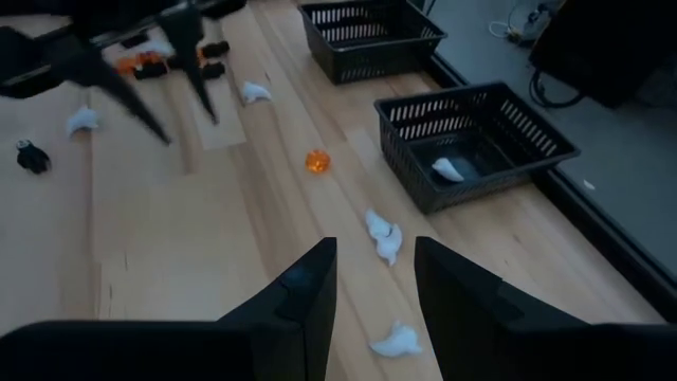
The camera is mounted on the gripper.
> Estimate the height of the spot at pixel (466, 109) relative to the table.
2.6 centimeters
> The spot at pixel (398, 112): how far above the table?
3.9 centimeters
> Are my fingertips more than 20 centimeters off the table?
no
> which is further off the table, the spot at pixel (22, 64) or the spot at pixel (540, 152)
the spot at pixel (22, 64)
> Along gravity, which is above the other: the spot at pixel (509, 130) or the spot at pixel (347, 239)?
the spot at pixel (509, 130)
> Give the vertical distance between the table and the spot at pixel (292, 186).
0.0 centimeters
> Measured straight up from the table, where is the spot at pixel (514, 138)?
2.2 centimeters
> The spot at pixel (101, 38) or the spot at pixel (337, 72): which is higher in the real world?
the spot at pixel (101, 38)
